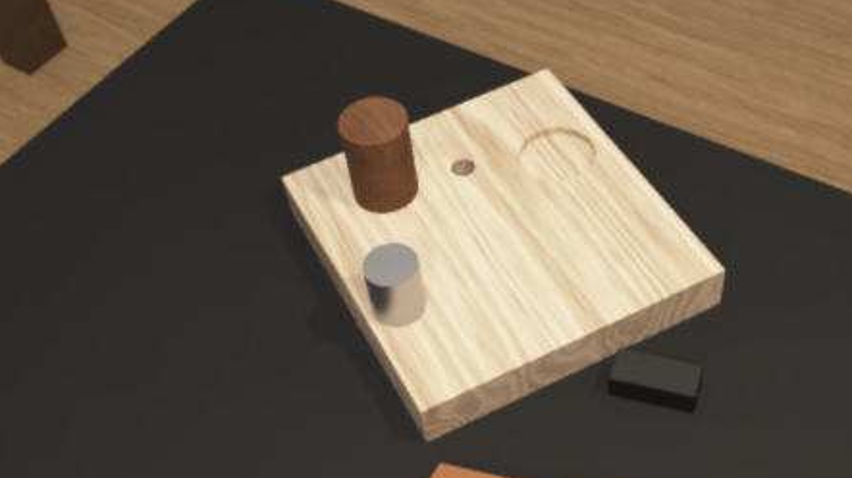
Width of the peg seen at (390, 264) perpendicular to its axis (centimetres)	3
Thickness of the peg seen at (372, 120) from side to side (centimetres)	4
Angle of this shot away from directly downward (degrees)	42
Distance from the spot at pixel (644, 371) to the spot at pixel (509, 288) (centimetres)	10
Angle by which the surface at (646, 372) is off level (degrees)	1
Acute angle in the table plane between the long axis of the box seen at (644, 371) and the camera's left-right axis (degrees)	20
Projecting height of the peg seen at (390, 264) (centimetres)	4
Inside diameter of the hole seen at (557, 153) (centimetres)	5
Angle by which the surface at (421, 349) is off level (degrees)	0
